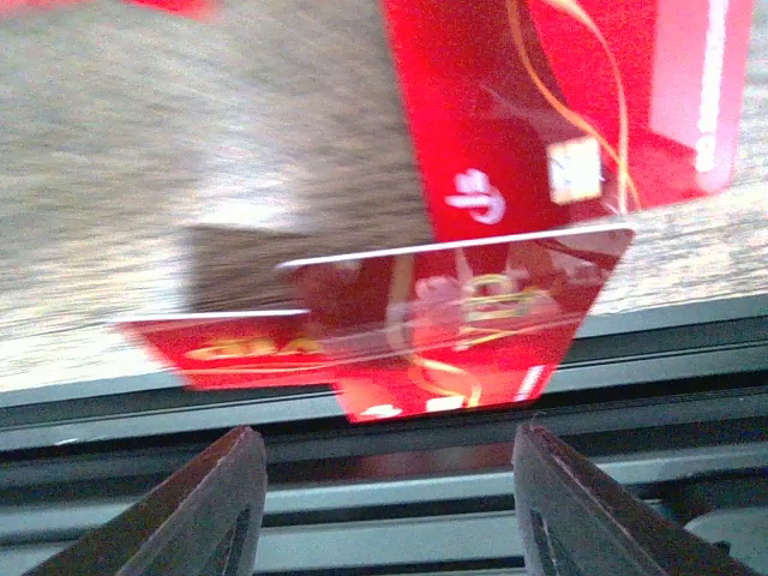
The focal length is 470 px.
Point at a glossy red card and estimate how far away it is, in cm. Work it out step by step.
Pixel: (558, 113)
Edge pixels: (409, 120), (738, 120)
Apparent size = 738 − 409 = 329 px
Actual size ≈ 5.6 cm
Depth = focal length × actual size / apparent size = 470 × 5.6 / 329 = 8.0 cm
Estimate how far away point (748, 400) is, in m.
0.127
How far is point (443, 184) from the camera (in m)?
0.085
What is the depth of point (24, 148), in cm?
8.6
